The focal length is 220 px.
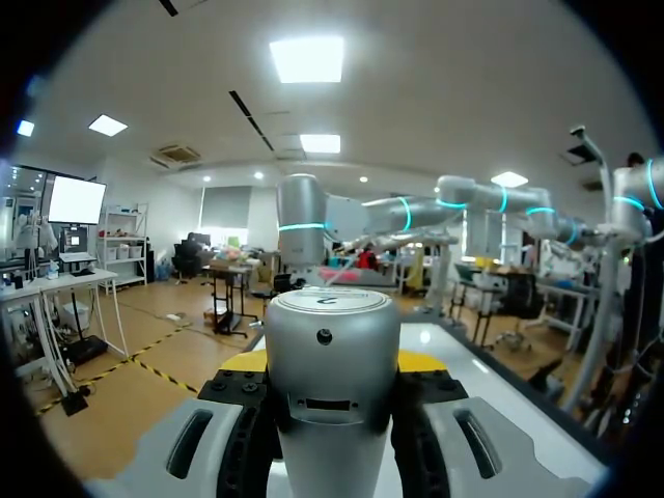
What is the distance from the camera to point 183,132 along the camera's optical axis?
89.22 inches

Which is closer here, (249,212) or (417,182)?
(417,182)

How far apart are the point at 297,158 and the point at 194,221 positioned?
3.317 metres

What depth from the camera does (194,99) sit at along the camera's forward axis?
1594 mm

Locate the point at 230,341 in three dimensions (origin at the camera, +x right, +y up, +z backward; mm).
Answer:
(-1099, -880, -1966)

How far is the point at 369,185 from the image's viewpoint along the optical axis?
482.2 cm

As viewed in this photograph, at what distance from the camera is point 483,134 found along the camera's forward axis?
208.6 centimetres

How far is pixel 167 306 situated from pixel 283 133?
10.184 feet

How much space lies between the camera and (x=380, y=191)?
5036mm

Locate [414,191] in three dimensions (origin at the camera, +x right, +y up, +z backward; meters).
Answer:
(1.886, 1.597, -4.977)

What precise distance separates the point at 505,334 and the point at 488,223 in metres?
2.987

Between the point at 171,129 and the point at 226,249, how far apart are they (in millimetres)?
2134

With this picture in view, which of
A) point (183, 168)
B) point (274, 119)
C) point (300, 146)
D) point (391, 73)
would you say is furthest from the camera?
point (183, 168)

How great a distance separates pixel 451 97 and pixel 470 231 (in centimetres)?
341.1

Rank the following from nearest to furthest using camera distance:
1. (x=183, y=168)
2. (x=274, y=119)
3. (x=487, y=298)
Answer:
(x=487, y=298), (x=274, y=119), (x=183, y=168)

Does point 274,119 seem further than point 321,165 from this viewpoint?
No

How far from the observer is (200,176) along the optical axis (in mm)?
4134

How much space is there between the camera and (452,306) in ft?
8.275

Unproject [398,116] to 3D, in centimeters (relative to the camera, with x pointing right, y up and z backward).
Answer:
(75.1, 170.7, -221.1)

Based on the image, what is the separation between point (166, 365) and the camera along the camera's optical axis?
1239 millimetres

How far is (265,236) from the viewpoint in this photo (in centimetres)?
483.1

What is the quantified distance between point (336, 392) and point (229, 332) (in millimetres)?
2552

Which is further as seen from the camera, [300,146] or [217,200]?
[217,200]
